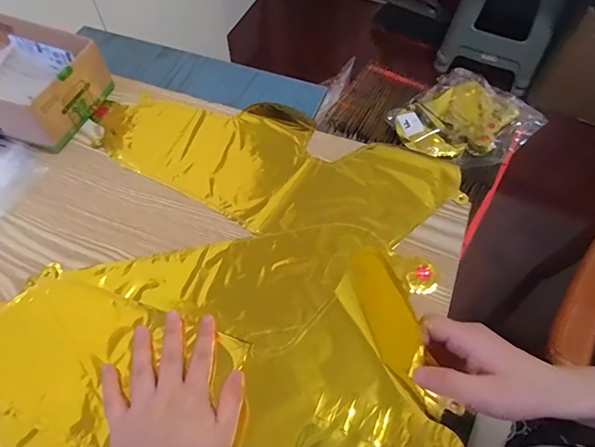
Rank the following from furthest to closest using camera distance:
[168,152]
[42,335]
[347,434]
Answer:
[168,152] > [42,335] > [347,434]

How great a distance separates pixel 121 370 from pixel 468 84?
814mm

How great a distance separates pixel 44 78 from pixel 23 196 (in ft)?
0.555

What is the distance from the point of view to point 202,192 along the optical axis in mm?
465

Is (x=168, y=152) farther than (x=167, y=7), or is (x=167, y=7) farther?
(x=167, y=7)

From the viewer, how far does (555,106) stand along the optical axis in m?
1.712

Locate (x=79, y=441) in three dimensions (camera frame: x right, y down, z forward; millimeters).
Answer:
(-174, 174, 337)

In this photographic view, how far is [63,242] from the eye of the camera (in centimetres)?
43.7

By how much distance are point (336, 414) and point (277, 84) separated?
43.8cm

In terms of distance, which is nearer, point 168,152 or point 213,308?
point 213,308

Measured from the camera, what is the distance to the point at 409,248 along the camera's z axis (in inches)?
17.02

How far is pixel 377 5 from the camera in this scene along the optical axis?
6.452ft

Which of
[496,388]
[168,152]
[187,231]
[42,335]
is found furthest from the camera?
[168,152]

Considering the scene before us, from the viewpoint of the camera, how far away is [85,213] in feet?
1.492

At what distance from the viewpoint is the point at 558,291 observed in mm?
1144

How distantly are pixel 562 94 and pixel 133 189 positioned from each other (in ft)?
5.802

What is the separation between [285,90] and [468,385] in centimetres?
44.2

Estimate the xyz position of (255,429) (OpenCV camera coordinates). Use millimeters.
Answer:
(-34, 166, 342)

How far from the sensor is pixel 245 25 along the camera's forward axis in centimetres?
220.7

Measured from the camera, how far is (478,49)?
1.668 meters

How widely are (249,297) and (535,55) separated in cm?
168.0

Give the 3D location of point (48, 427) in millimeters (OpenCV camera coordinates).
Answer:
(-201, 165, 341)

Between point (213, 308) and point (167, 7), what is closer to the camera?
point (213, 308)
